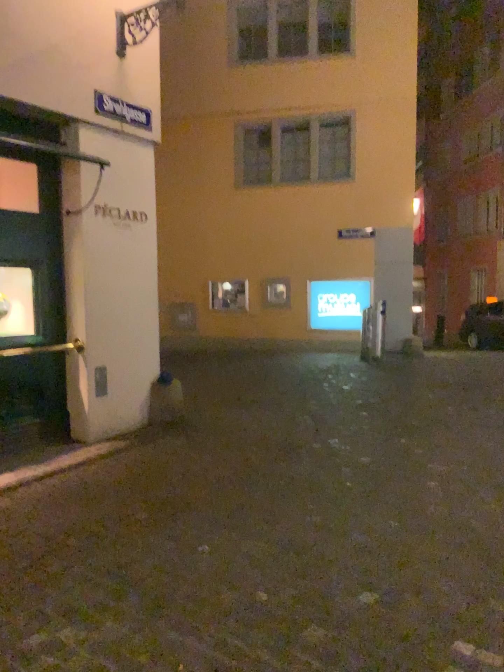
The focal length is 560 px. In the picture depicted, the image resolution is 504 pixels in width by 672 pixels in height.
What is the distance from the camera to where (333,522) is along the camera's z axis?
11.4 feet

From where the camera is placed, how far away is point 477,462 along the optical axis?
4.49 metres

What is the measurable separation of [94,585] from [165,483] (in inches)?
56.7

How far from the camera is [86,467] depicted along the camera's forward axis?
15.1ft

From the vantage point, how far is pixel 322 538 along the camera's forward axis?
3.26 meters

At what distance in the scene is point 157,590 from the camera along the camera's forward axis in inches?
108

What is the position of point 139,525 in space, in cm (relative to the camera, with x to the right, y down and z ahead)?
(-70, 123, 352)

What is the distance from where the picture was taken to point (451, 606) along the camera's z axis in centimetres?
254

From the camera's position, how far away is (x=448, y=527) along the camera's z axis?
131 inches

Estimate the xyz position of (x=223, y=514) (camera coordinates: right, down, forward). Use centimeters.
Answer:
(-18, 121, 365)

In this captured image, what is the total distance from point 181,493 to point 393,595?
6.03ft

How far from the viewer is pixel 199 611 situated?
2.55 m

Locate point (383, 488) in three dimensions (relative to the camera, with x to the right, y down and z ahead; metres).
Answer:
(0.95, 1.14, 4.01)

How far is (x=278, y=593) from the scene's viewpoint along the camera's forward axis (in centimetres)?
268
